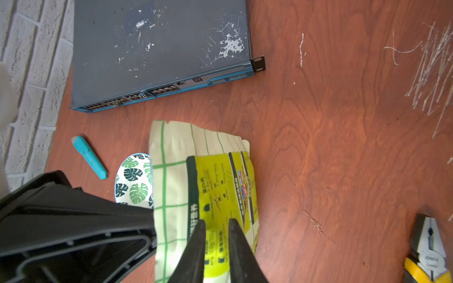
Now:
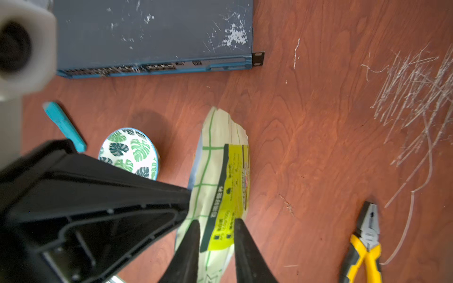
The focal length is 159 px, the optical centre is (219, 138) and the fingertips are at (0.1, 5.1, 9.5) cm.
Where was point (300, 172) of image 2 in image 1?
[325, 182]
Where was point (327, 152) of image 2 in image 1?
[356, 155]
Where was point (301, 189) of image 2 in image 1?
[329, 202]
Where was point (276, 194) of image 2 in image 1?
[299, 210]
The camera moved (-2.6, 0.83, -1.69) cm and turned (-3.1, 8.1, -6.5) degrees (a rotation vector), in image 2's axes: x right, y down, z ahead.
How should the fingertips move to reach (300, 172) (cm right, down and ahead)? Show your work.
In image 1: (325, 182)
Lens distortion: small
Corrected for the turn = (325, 182) rotated by (3.1, -8.1, 6.5) degrees = (289, 179)
Shift in x = 289 - 300 = -11 px
Pixels from centre = 289 - 219 = 70 px
Depth = (focal length · move right - pixels from centre · move ahead) / shift = (159 · (-2.6) - 70 · (-1.69)) / (-11) = (-413.4 - (-118.3)) / (-11) = -295.1 / (-11) = 26.8 cm
Right of the camera ≈ 13.8 cm
Down from the camera ≈ 5.2 cm
Offset = (right, down, depth) - fingertips = (13.8, 5.2, 26.8) - (0.1, 5.1, 9.5) = (13.7, 0.1, 17.3) cm
Between the fingers? no
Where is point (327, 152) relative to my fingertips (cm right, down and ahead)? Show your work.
In image 1: (356, 155)
Lens distortion: small, but non-square pixels can throw off triangulation
Depth ≈ 27.0 cm
Right of the camera ≈ 18.5 cm
Down from the camera ≈ 2.1 cm
Offset = (right, down, depth) - fingertips = (18.5, 2.1, 27.0) - (0.1, 5.1, 9.5) = (18.4, -3.0, 17.5) cm
Between the fingers? no
